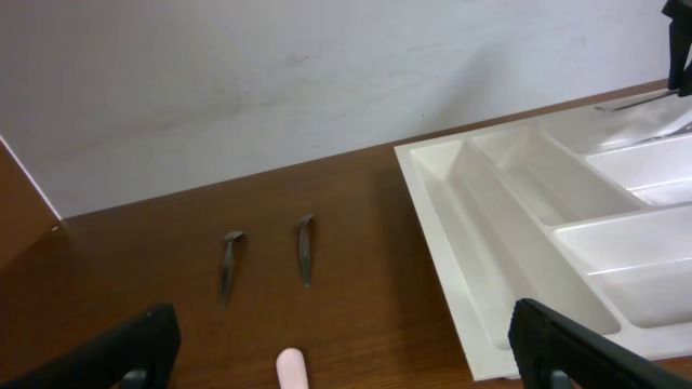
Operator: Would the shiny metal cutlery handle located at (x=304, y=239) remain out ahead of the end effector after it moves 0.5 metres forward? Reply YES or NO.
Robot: NO.
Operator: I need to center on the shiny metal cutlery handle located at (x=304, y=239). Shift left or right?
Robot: Left.
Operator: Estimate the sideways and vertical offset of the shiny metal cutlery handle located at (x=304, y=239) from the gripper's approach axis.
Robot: Left 0.052 metres, down 0.163 metres.
